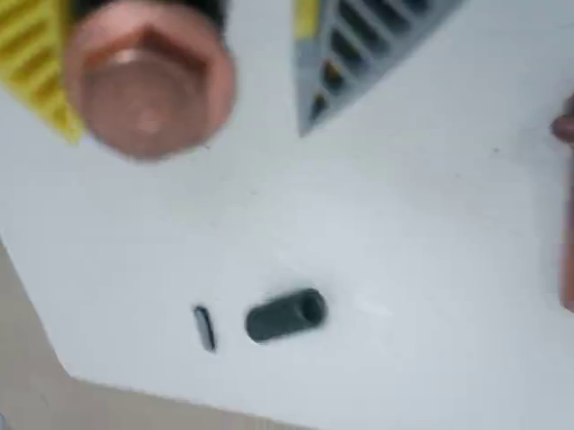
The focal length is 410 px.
[INFO] pixel [62, 386] distance from lens: 212 millimetres
[INFO] nearest pick (pixel [14, 391], pixel [89, 371]): pixel [14, 391]
[INFO] depth at pixel [56, 378]: 212 millimetres
[INFO] pixel [47, 381] z-depth: 210 millimetres
